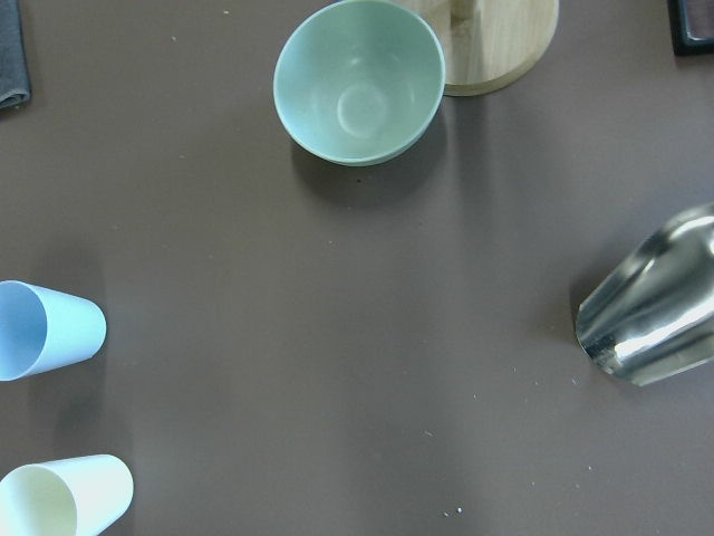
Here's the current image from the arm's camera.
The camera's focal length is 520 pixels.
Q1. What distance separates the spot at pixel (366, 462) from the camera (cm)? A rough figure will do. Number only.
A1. 41

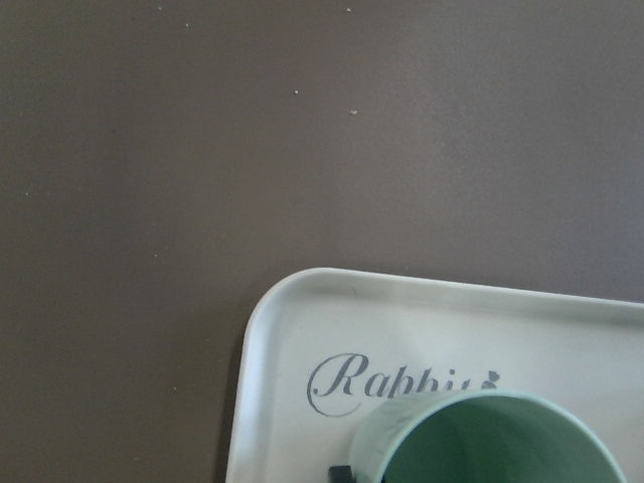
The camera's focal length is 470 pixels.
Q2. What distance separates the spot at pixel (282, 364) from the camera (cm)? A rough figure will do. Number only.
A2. 21

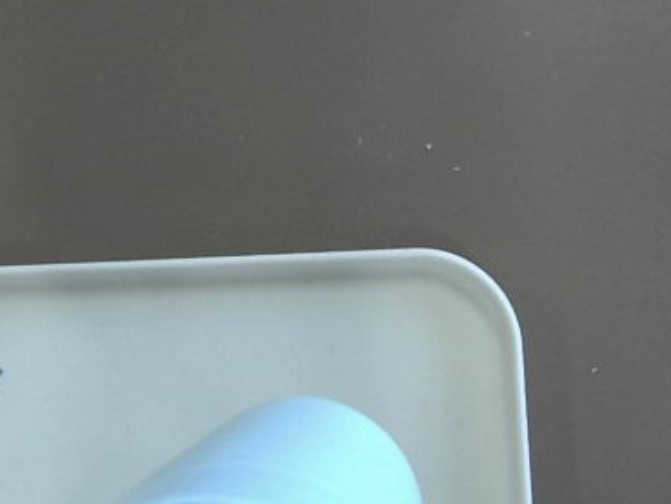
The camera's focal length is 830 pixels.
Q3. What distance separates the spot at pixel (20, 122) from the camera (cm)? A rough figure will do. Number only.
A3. 32

